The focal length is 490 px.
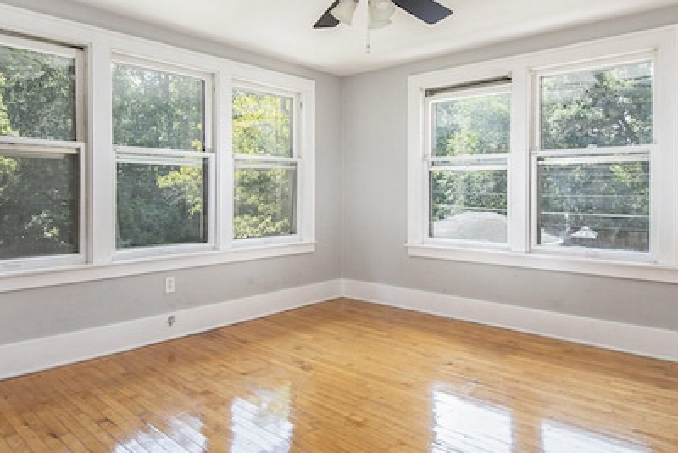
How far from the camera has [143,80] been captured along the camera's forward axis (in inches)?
151

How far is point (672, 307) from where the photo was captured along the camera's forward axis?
3.54m

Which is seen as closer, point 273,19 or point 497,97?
point 273,19

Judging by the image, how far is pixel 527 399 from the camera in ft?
9.70

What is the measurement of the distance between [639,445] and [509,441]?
0.61 meters

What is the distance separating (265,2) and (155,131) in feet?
4.64

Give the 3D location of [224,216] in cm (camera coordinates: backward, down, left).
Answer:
(-441, -11, 103)

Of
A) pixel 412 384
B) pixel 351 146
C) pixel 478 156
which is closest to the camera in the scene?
pixel 412 384

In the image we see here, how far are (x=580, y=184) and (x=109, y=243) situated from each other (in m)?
3.72

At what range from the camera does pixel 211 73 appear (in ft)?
13.9

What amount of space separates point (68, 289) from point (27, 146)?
1.02 meters

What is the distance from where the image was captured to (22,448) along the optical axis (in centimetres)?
242

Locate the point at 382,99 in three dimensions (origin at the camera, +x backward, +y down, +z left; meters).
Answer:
(-5.14, -1.38, -0.47)

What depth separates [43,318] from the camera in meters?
3.39

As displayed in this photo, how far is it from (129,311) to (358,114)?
9.99 ft

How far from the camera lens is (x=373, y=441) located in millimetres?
2490

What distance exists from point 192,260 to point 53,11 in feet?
6.98

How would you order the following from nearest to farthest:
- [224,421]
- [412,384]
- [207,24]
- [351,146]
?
[224,421] → [412,384] → [207,24] → [351,146]

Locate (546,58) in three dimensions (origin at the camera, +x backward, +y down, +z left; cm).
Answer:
(-395, -141, -174)

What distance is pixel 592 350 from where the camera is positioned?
150 inches

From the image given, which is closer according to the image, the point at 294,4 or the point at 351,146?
the point at 294,4

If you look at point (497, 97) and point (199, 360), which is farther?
point (497, 97)

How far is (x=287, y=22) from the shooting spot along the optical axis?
3.70 meters
